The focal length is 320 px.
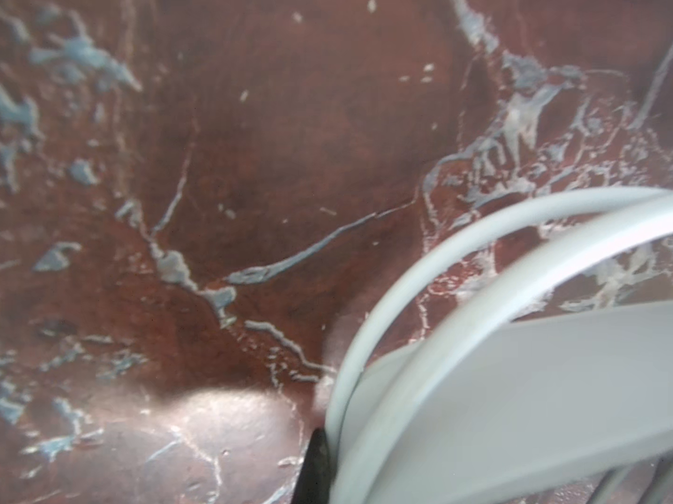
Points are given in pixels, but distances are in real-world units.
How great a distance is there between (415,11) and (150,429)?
13.2 centimetres

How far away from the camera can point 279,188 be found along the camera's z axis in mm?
85

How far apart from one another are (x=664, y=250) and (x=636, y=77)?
0.088 metres

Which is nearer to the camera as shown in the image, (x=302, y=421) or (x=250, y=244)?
(x=250, y=244)

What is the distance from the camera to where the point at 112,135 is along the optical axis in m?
0.070

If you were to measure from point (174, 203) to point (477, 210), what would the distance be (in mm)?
94

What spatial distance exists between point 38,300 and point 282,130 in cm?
6.9

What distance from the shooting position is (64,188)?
0.070m

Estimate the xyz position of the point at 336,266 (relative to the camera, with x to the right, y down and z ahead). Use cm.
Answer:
(0.0, 0.4, 9.8)

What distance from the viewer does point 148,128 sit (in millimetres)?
72

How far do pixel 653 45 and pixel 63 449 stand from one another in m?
0.227

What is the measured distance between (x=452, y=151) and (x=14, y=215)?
0.370 feet

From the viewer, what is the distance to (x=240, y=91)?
0.076 metres

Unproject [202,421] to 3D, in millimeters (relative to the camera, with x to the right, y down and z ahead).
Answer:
(-41, 49, 96)

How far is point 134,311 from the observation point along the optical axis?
0.081 metres

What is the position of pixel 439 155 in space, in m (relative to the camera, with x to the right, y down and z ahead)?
(0.032, -0.028, 0.100)

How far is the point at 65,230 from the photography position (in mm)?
72

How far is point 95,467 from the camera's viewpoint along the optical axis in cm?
8.8

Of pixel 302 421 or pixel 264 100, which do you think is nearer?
pixel 264 100

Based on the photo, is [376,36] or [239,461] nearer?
[376,36]

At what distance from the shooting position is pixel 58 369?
79mm
